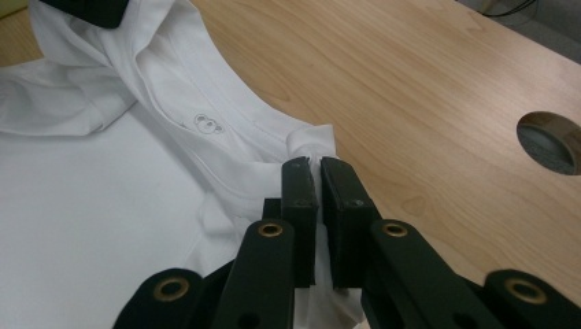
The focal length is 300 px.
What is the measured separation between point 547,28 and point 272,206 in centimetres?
164.1

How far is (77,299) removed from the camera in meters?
0.144

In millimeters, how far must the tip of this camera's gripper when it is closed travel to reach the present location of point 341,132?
91

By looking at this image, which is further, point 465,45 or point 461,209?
point 465,45

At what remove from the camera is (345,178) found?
0.086 meters

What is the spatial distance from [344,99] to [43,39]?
0.186 meters

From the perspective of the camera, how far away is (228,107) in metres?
0.161

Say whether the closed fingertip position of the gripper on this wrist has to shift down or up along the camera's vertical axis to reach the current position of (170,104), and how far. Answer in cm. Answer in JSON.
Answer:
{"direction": "up", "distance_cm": 3.7}

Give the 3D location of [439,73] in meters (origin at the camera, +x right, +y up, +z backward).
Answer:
(0.112, 0.068, -0.223)

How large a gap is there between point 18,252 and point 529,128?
1.103 ft

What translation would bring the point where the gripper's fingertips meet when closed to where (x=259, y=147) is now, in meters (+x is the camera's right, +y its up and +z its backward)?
(-0.023, 0.014, -0.026)

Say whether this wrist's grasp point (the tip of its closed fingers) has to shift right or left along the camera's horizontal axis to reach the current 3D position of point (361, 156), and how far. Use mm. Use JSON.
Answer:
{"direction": "right", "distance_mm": 36}

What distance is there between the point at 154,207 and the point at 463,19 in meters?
0.282

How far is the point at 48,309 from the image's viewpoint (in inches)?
5.58

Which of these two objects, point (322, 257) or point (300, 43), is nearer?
point (322, 257)

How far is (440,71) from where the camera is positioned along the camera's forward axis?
0.732 feet

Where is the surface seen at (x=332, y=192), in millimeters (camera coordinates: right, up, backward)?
(12, -8, -82)

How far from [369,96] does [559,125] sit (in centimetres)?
13.8

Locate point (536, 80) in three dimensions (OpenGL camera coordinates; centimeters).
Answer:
(18.6, 6.3, -22.3)

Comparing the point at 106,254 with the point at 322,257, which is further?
the point at 106,254

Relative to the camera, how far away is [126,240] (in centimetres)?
15.8

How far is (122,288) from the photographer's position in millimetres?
147

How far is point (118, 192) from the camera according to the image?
0.170 meters

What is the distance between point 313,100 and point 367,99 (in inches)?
1.53

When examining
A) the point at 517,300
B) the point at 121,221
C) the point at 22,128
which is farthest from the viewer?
the point at 22,128

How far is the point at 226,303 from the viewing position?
0.051 m

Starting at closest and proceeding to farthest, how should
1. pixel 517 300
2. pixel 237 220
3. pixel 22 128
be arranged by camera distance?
1. pixel 517 300
2. pixel 237 220
3. pixel 22 128
